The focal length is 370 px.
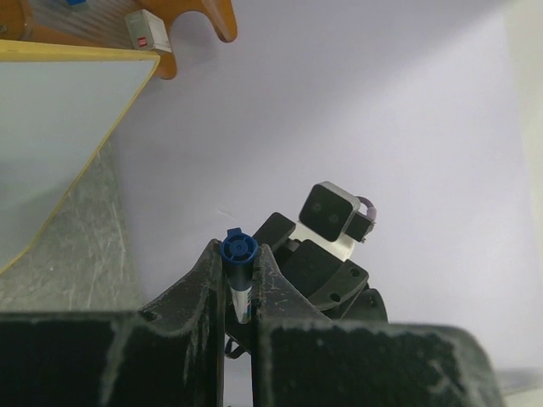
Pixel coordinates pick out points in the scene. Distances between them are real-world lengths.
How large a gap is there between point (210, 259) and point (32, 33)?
274mm

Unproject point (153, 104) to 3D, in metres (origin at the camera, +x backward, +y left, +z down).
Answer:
(-0.809, 0.263, -0.221)

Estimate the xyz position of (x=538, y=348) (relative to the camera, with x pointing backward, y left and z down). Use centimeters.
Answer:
(-78.4, -56.3, 30.5)

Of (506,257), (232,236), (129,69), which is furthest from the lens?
(506,257)

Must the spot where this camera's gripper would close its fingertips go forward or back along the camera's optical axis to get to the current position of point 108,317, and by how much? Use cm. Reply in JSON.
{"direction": "back", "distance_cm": 11.5}

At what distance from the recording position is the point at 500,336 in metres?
0.79

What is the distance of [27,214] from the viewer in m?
0.31

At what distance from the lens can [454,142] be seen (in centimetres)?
78.7

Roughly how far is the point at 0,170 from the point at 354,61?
74.6 centimetres

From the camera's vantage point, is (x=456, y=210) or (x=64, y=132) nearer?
(x=64, y=132)

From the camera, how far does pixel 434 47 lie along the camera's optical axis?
787 millimetres

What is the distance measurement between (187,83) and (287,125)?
24.2 cm

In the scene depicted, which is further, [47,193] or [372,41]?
[372,41]

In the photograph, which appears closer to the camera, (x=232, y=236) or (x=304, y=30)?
(x=232, y=236)

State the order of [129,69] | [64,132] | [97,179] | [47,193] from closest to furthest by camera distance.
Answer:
[64,132] < [129,69] < [47,193] < [97,179]

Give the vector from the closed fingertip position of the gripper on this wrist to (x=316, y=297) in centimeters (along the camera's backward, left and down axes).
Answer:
(-10.5, -4.3, 4.6)

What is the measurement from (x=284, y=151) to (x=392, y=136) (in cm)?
23.2

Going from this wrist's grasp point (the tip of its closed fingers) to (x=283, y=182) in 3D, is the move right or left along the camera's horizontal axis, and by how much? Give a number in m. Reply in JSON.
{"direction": "right", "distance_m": 0.038}

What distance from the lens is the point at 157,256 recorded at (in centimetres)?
80.6

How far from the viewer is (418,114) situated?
79.0 cm

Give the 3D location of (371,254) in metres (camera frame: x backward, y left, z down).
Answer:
(-0.792, -0.213, 0.110)

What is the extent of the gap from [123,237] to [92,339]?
748mm

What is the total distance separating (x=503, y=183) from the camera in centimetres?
78.3

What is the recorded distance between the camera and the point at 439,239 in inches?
31.04

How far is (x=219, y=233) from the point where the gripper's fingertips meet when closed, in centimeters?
66.3

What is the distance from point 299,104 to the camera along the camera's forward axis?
2.626 feet

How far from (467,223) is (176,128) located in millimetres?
659
